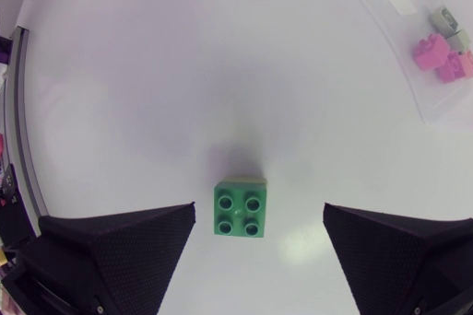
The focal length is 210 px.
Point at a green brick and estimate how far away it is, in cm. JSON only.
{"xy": [240, 192], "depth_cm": 12.2}
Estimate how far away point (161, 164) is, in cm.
16.2
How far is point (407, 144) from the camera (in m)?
0.165
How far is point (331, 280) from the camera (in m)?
0.174
